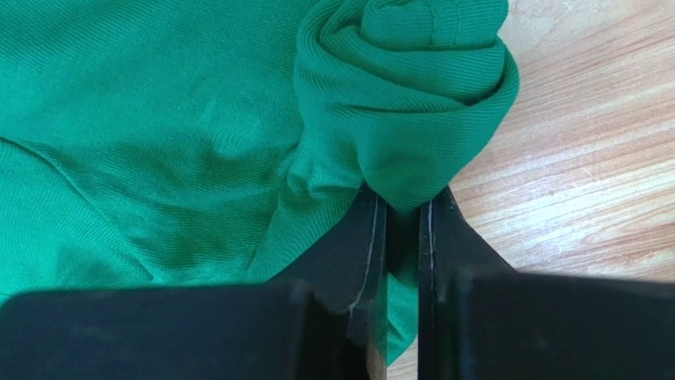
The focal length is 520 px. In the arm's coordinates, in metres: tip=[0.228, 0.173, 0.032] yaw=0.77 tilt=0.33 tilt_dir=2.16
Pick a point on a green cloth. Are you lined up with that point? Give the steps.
Green cloth: pixel (169, 77)
Spot straight below the gripper: (396, 154)
Offset right in the image ≈ -0.063 m
Offset up in the image ≈ 0.032 m
Image right, in the arm's axes = (cos(yaw), sin(yaw)) = (cos(0.77), sin(0.77)) = (0.718, 0.696)
Image up, in the arm's axes = (-sin(yaw), cos(yaw)) = (-0.696, 0.718)
Move = offset right · image right + offset up · image up = -0.063 · (0.718, 0.696) + 0.032 · (-0.696, 0.718) = (-0.068, -0.021) m
Target = tip + move = (0.228, 0.173) + (-0.068, -0.021) = (0.160, 0.152) m
Length of the move = √((-0.068)² + (-0.021)²) = 0.071 m
Lined up (within 0.02 m)? 0.071 ≥ 0.02, so no
